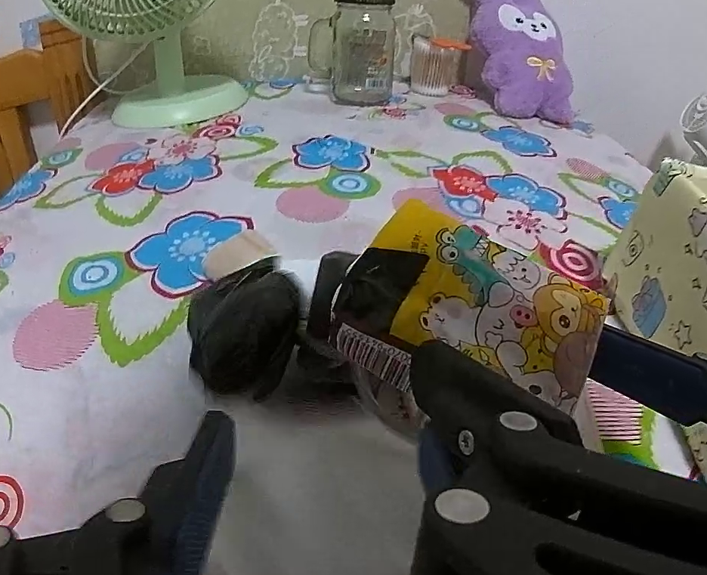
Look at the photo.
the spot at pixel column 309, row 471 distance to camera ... 0.18 meters
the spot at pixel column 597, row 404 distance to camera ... 0.21 meters
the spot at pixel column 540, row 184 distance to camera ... 0.40 meters
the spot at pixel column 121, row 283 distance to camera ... 0.26 meters
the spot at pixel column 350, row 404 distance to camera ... 0.20 meters
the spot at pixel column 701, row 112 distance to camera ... 0.59 meters
